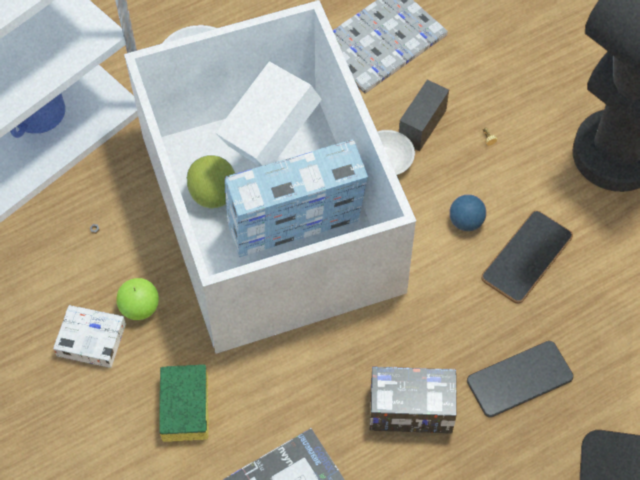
1. Please tell me the depth of the spot at (73, 440) as seen from the camera.
A: 96 centimetres
B: 356 centimetres
C: 185 centimetres
C
2. Estimate the distance from the camera to the spot at (50, 124).
A: 207 centimetres
B: 329 centimetres
C: 523 centimetres
D: 831 centimetres
A
3. Depth to the spot at (197, 141), please.
A: 946 centimetres
B: 345 centimetres
C: 572 centimetres
D: 209 centimetres
D
4. The block located at (424, 113) — depth?
A: 204 centimetres
B: 88 centimetres
C: 134 centimetres
A
5. Along the viewing direction, how far away is the sponge located at (183, 403)?
A: 645 centimetres
B: 184 centimetres
C: 98 centimetres
D: 344 centimetres
B
6. Guess how far the box located at (413, 400) is from the lens.
A: 278 centimetres
B: 116 centimetres
C: 180 centimetres
D: 75 centimetres
C
7. What distance is the spot at (560, 14) from the camera at?
A: 221 centimetres
B: 335 centimetres
C: 96 centimetres
D: 146 centimetres
A
8. Quick one: depth of the spot at (218, 200)?
A: 359 centimetres
B: 198 centimetres
C: 652 centimetres
B
